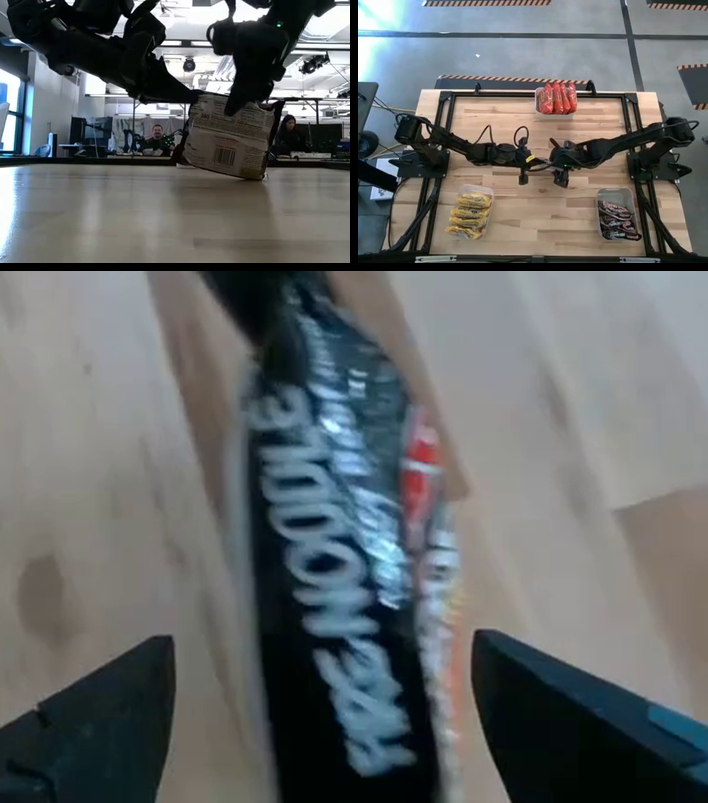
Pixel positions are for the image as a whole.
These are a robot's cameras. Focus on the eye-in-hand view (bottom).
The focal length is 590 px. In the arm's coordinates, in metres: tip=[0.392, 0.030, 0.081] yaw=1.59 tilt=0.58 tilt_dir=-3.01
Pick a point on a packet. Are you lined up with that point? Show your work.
Packet: at (343, 556)
Spot straight below the gripper: (330, 655)
Error right in the picture ≈ 0.001 m
Error up in the picture ≈ 0.013 m
Picture right, in the arm's axes = (cos(yaw), sin(yaw)) = (cos(1.59), sin(1.59)) = (-0.019, 1.000)
Picture up, in the arm's axes = (-sin(yaw), cos(yaw)) = (-1.000, -0.019)
Move = error right × picture right + error up × picture up = 0.001 × (-0.019, 1.000) + 0.013 × (-1.000, -0.019) = (-0.013, 0.001) m
New position = tip + move = (0.392, 0.030) + (-0.013, 0.001) = (0.379, 0.031) m
Distance to move = √((-0.013)² + 0.001²) = 0.013 m
Lined up (within 0.02 m)? 0.013 < 0.02, so yes
